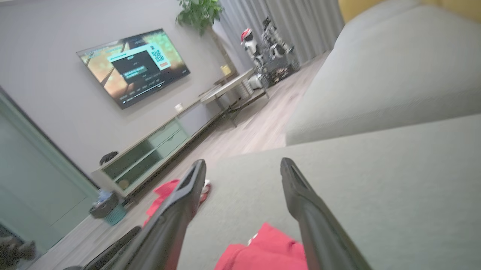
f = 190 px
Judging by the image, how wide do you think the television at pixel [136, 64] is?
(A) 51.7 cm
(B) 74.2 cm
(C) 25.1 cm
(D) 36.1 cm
(B)
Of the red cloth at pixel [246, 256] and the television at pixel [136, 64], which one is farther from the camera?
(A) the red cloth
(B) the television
(B)
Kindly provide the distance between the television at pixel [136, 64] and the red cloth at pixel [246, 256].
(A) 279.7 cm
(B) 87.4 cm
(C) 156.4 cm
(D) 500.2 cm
(A)
